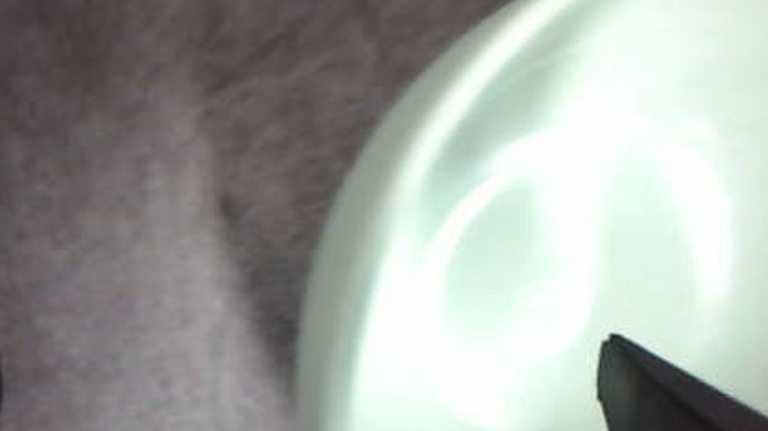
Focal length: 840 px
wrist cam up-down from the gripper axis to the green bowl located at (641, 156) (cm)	up: 1.4
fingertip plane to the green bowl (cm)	5.0
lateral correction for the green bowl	right
